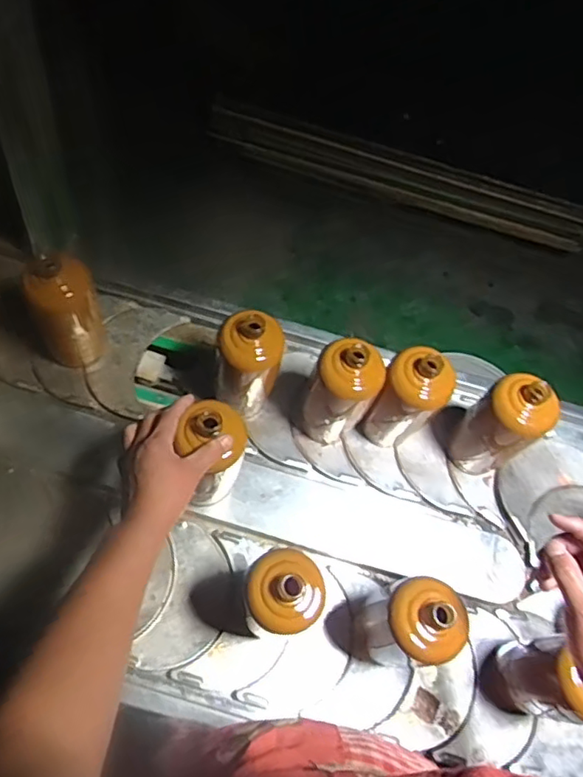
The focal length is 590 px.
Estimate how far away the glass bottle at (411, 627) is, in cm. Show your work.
Edges: (353, 621), (469, 621)
Real size ≈ 12.7 cm
Apparent size = 469 - 353 = 116 px
Distance = focal length * real size / apparent size = 590 * 12.7 / 116 = 64.6 cm
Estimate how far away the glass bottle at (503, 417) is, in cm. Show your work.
Edges: (447, 456), (552, 386)
Real size ≈ 16.5 cm
Apparent size = sqrt((552 - 447)^2 + (456 - 386)^2) = 126 px
Distance = focal length * real size / apparent size = 590 * 16.5 / 126 = 77.3 cm
